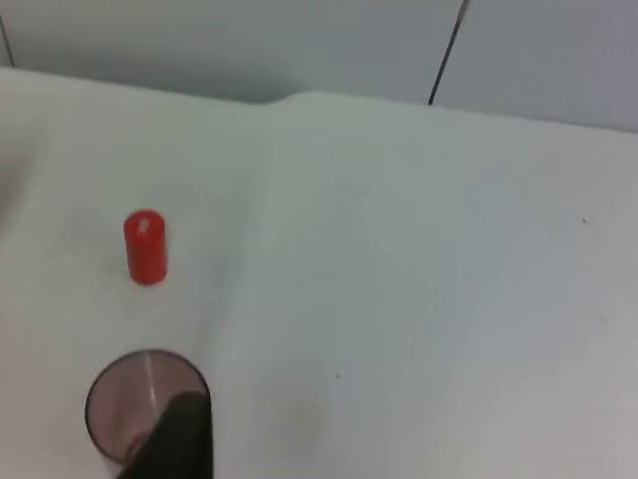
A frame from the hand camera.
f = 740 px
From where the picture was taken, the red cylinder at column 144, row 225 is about 0.523 m away.
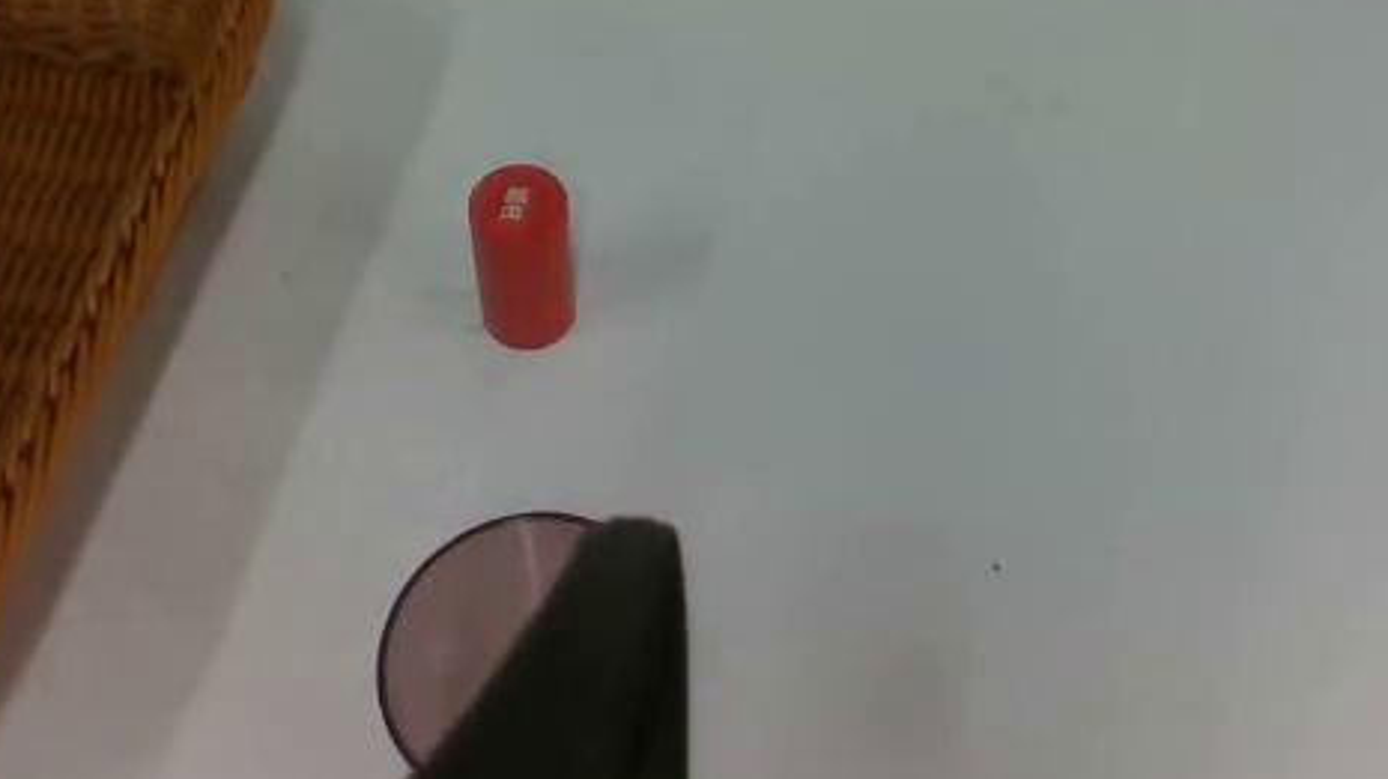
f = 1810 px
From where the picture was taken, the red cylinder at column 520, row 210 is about 0.526 m away.
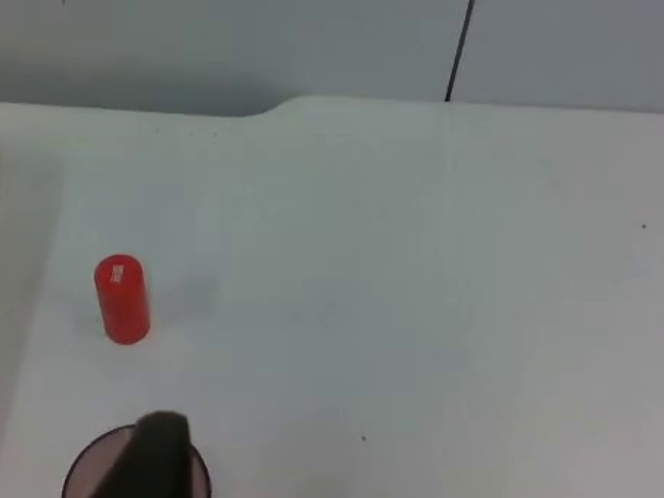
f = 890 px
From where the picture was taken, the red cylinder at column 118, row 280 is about 0.529 m away.
